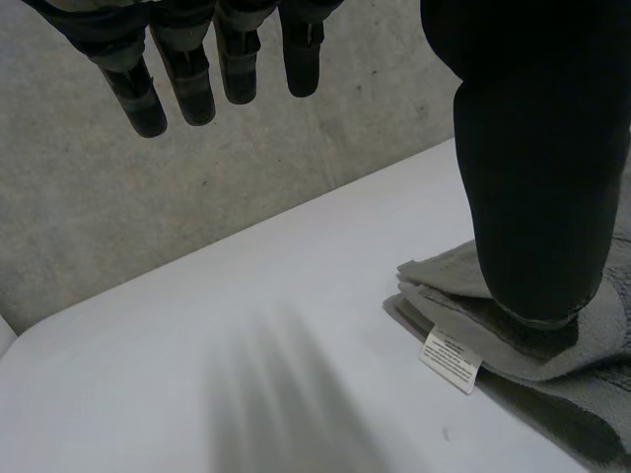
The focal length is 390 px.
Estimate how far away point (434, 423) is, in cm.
22.5
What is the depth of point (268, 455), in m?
0.249
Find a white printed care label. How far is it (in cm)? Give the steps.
Pixel: (448, 357)
Edge pixels: (442, 374), (462, 345)
Apparent size = √((462 − 442)² + (374 − 345)²) = 35 px
Actual size ≈ 2.4 cm
Depth = focal length × actual size ÷ apparent size = 390 × 2.4 ÷ 35 = 26.7 cm
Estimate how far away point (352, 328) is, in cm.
34.0
